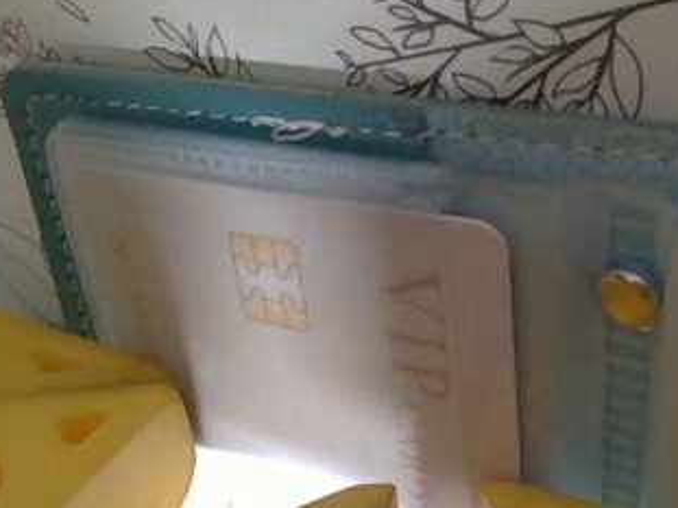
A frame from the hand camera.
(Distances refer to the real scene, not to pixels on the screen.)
point-to-point distance the spot at pixel (x=574, y=315)–the spot at pixel (x=55, y=465): 55 millimeters
nearer of the brass snap seen at (x=628, y=301) and the spot at pixel (x=55, y=465): the brass snap seen at (x=628, y=301)
further back: the spot at pixel (x=456, y=410) or the spot at pixel (x=275, y=485): the spot at pixel (x=275, y=485)
more distant of the spot at pixel (x=105, y=5) / the spot at pixel (x=574, y=315): the spot at pixel (x=105, y=5)
